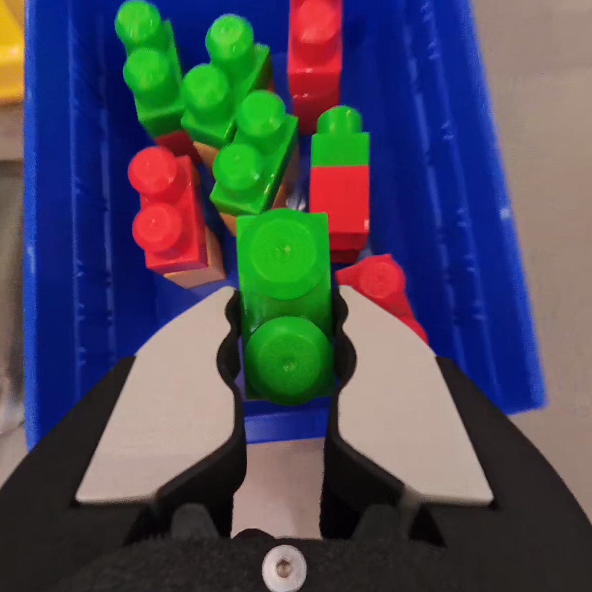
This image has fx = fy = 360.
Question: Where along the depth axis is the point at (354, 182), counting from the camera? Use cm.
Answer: 20.0

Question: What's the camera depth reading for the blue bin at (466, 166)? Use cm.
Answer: 17.9

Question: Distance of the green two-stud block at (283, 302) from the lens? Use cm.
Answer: 11.6

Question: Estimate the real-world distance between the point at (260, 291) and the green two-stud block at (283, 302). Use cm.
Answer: 1.0

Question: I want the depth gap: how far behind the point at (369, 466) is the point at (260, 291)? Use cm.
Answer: 4.5

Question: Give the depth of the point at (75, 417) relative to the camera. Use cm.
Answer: 7.4

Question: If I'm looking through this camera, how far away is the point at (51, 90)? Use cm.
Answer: 19.5

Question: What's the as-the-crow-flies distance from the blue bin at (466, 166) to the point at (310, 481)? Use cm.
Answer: 20.6

